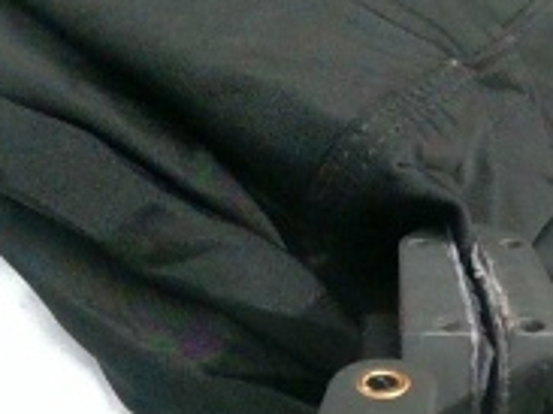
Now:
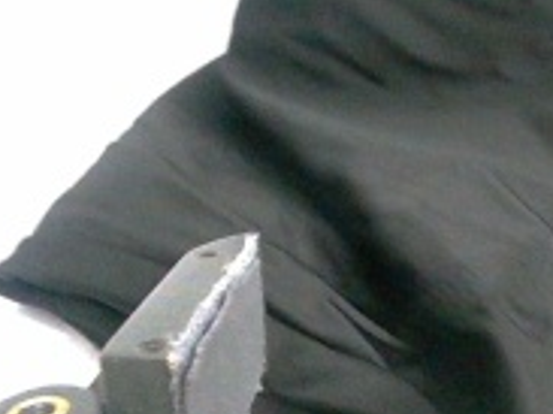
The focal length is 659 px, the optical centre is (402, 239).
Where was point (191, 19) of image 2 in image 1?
out of view
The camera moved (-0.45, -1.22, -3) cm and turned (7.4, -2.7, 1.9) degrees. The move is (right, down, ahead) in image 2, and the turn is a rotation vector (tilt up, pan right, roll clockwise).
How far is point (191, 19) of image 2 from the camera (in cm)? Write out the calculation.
In image 1: out of view, so can't triangulate
Estimated depth: about 21.3 cm
